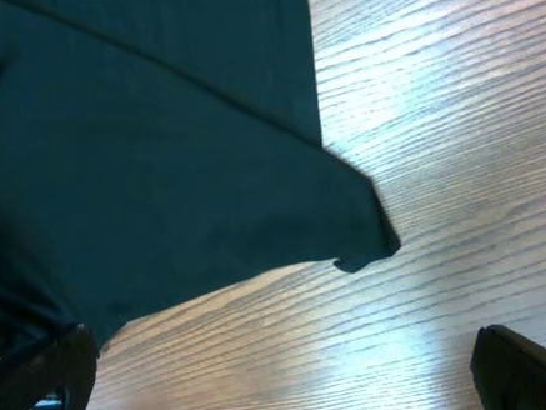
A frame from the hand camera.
Checking: how far is the spot at pixel (136, 359) from the spot at pixel (239, 349)? [mm] Answer in a sentence.
Answer:
The distance is about 122 mm.
Checking: how far is the spot at pixel (522, 156) from the spot at pixel (336, 331)? [mm] Answer in a sentence.
Answer:
The distance is about 205 mm.
Checking: how far is the spot at pixel (199, 291) from the spot at pixel (239, 341)? [mm] Answer in a sentence.
Answer:
The distance is about 61 mm.
Distance of the spot at pixel (136, 359) from the lens? [mm] Answer in a sentence.
Answer:
The spot at pixel (136, 359) sits about 435 mm away.
the depth at the spot at pixel (239, 341)? [mm] Answer in a sentence.
Answer:
It's about 391 mm away.
